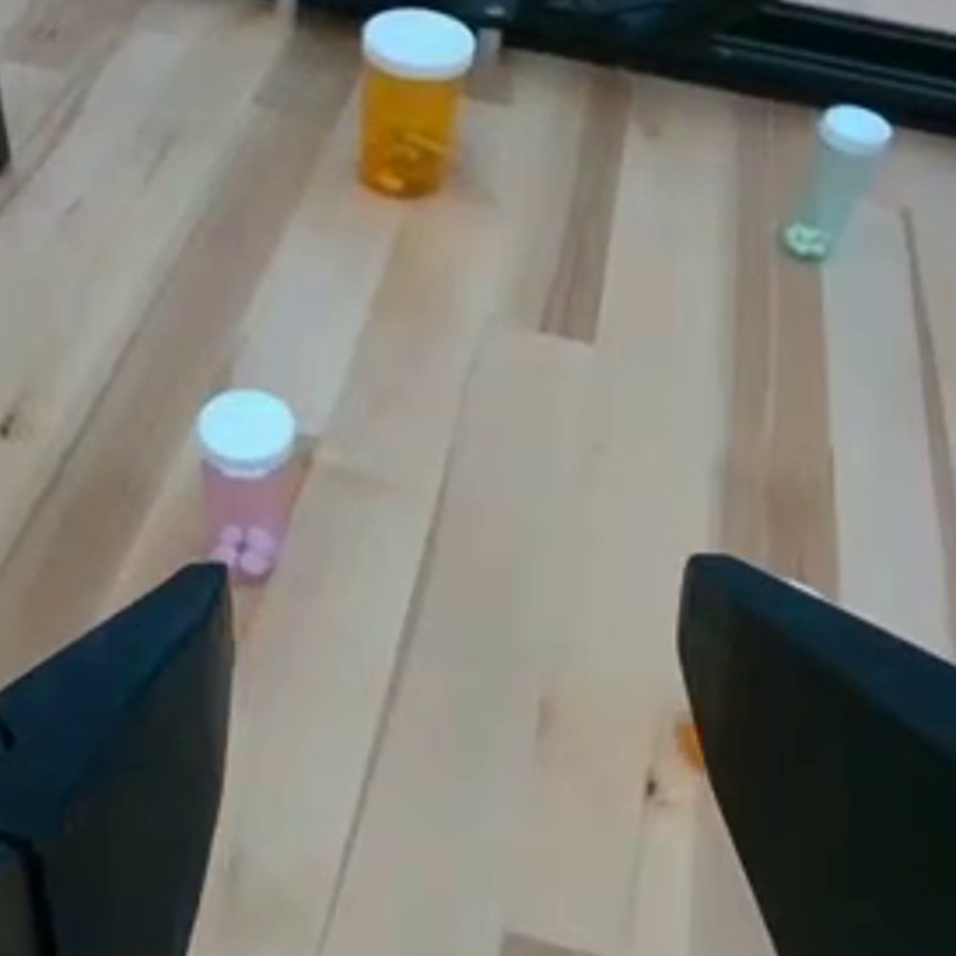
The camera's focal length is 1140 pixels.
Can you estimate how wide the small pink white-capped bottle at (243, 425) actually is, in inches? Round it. 1 in.
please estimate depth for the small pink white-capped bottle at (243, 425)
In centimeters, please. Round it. 31 cm.
